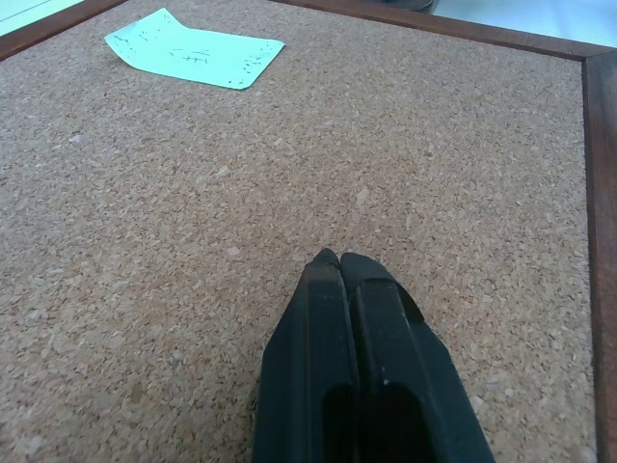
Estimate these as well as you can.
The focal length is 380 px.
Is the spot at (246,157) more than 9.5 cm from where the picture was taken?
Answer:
Yes
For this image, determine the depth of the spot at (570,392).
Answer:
Approximately 8.7 cm
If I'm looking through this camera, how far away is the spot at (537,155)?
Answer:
Approximately 14.3 cm
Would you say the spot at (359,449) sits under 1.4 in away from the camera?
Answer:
No
